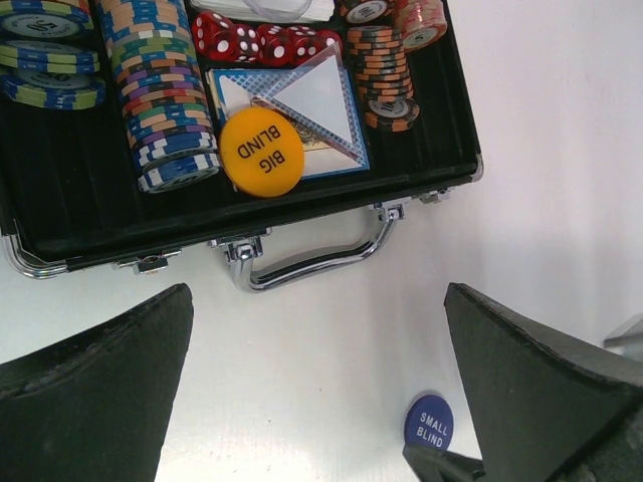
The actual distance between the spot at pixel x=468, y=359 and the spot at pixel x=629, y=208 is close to 53.1 centimeters.
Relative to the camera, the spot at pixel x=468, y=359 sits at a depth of 12.7 centimeters.
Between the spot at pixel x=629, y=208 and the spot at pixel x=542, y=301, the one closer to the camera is the spot at pixel x=542, y=301.
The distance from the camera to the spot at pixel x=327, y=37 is 26.1 centimeters.
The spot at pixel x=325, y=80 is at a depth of 25.3 centimeters.
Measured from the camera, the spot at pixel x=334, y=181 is 26.0 centimeters away.
